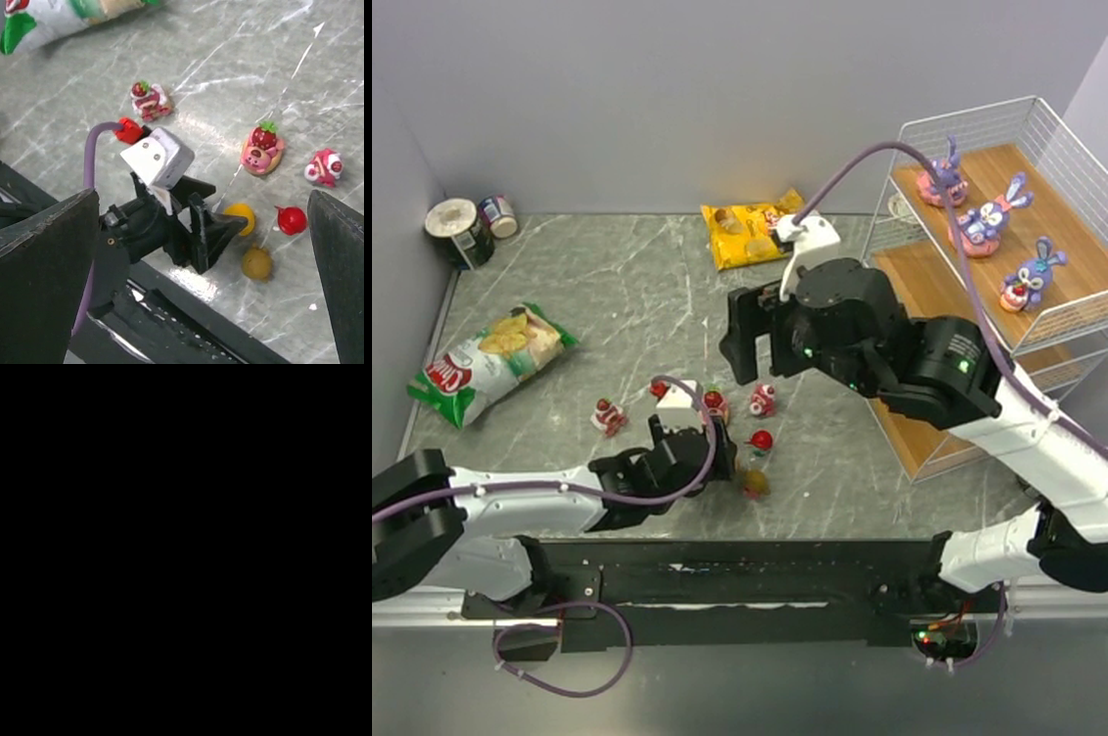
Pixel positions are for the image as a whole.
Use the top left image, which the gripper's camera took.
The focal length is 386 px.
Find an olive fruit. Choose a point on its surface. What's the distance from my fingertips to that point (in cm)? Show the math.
Where the fingertips would meet: at (202, 200), depth ≈ 14.9 cm
Olive fruit: at (257, 262), depth ≈ 46.2 cm
Ahead = object depth - fingertip depth = 46.2 - 14.9 = 31.3 cm
Right of the fingertips ≈ 5.5 cm
Down from the fingertips ≈ 11.4 cm
Distance = sqrt(ahead^2 + right^2 + down^2) = sqrt(31.3^2 + 5.5^2 + 11.4^2) = 33.8 cm
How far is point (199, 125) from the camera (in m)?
0.570
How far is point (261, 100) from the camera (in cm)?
55.8
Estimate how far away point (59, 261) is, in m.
0.112
